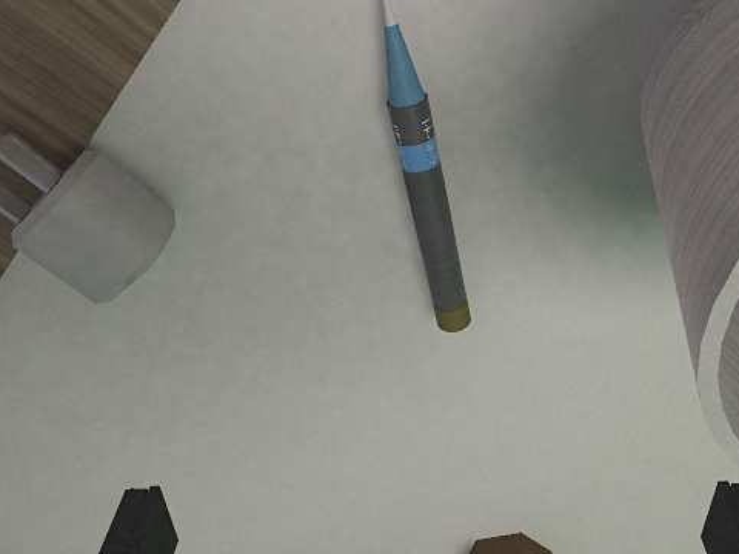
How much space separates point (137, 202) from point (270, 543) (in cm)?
16.7

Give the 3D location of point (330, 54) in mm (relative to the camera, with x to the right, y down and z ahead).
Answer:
(-9, -53, 173)

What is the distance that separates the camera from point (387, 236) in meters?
0.202

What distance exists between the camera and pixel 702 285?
0.105 metres

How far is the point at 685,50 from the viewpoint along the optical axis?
14.8 centimetres

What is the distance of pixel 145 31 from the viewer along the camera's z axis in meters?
0.171

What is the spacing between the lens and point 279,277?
0.213 meters

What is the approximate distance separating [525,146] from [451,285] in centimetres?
4.3

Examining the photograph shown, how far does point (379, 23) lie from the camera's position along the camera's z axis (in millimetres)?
168

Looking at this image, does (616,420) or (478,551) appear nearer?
(616,420)

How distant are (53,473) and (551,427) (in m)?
0.181

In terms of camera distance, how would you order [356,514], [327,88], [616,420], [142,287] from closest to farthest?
[327,88], [142,287], [616,420], [356,514]

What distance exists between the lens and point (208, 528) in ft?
0.944

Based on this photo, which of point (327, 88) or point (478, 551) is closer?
point (327, 88)

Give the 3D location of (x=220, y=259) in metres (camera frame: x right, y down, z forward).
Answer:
(-0.042, -0.005, 0.210)

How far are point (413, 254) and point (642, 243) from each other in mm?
65

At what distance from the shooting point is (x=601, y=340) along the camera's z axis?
220 mm
